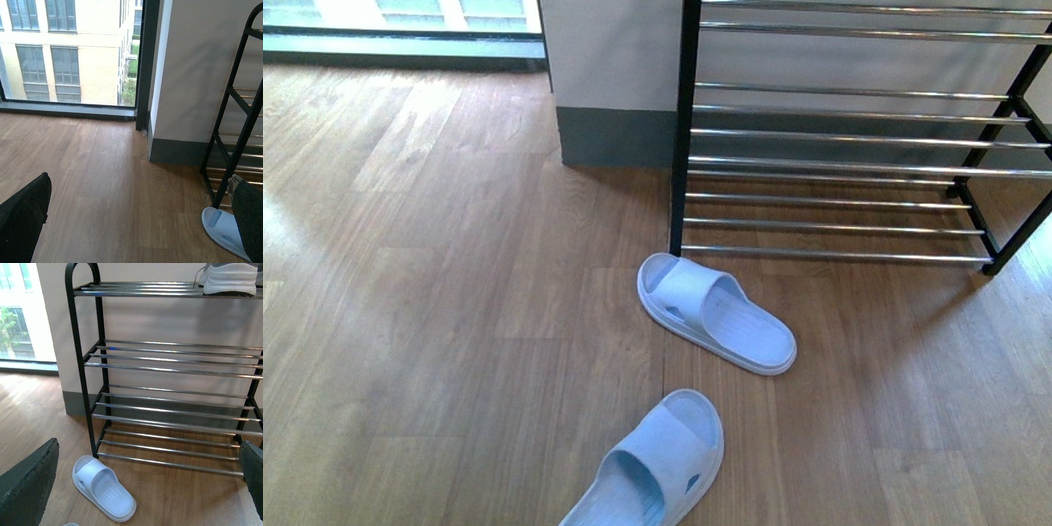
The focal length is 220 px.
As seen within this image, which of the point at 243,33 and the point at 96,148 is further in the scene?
the point at 96,148

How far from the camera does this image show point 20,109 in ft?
3.889

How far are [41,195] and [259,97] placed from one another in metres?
0.495

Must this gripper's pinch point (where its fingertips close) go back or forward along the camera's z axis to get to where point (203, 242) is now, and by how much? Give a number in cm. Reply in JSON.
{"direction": "forward", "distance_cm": 48.9}

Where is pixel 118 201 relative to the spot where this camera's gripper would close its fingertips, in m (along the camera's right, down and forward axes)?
(-0.046, 0.199, 0.588)

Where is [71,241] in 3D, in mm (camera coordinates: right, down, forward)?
(-158, 293, 566)

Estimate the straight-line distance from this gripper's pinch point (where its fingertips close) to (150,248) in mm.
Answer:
545

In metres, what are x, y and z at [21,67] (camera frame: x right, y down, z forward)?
(-0.623, -0.366, 1.202)

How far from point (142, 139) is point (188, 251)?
52.1 centimetres

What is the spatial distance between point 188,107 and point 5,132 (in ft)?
2.714

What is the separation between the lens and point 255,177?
814mm

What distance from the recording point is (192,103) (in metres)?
0.717

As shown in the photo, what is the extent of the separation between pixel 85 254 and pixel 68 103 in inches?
35.99

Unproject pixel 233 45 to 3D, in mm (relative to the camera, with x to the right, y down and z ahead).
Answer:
(270, -230, 599)

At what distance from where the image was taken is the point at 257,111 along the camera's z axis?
482mm

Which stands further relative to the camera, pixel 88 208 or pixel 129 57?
pixel 129 57

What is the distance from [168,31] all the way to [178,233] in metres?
0.554

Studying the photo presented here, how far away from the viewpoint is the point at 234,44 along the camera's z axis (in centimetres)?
59.7

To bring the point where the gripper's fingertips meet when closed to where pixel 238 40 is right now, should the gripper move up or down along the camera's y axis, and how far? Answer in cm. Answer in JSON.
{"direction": "up", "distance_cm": 26.2}

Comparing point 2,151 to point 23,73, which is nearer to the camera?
point 2,151

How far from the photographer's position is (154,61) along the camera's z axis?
0.883 metres

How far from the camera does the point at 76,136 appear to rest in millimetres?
995

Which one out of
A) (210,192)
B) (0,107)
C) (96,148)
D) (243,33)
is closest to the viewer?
(243,33)

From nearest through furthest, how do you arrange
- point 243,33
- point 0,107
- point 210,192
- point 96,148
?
point 243,33
point 210,192
point 96,148
point 0,107

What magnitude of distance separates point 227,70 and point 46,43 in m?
0.917

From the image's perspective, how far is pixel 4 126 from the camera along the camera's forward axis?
1.034 metres

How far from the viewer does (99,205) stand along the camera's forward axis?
26.40 inches
